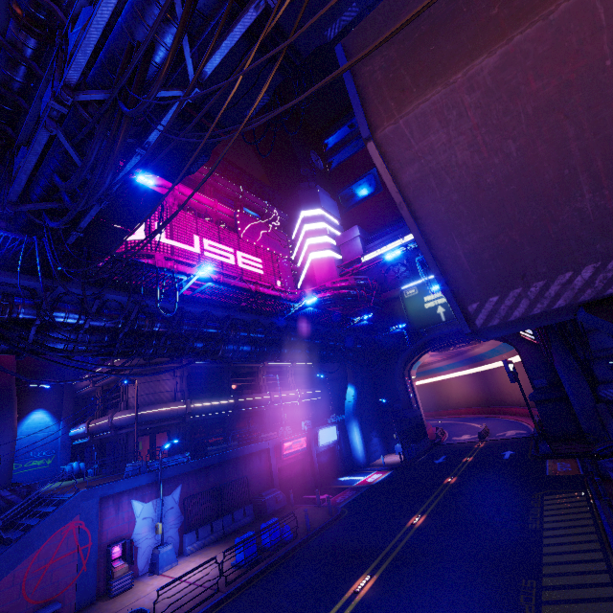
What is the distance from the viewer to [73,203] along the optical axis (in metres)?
8.12

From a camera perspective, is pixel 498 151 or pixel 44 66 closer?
pixel 498 151

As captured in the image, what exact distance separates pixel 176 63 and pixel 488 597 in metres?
17.4

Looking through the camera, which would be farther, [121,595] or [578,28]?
[121,595]

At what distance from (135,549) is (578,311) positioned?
70.7 feet

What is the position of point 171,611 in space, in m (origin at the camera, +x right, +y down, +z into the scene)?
(-4.94, 11.19, 11.24)

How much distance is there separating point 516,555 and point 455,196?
45.7 ft

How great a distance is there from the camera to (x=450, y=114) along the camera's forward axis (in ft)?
16.9

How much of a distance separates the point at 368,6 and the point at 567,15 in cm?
456

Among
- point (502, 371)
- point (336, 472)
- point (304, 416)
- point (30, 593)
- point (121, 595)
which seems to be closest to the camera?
point (30, 593)

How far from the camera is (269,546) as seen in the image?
15.8 meters

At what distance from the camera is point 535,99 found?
15.5ft

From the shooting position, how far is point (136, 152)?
28.5 ft

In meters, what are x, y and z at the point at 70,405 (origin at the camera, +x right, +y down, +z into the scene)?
(-23.70, 9.95, 30.77)

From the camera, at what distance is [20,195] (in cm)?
1025

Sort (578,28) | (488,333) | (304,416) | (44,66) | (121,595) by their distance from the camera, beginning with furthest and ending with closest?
(304,416) > (121,595) > (44,66) > (488,333) > (578,28)

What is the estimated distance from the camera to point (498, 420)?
1868 inches

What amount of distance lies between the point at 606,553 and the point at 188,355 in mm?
18672

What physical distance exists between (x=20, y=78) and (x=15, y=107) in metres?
1.30

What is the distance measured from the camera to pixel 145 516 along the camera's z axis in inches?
657

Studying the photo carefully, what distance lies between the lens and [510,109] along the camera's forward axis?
193 inches

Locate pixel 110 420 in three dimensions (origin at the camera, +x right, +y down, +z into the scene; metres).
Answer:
(-15.80, 9.15, 24.72)

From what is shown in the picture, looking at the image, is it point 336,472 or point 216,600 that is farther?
point 336,472
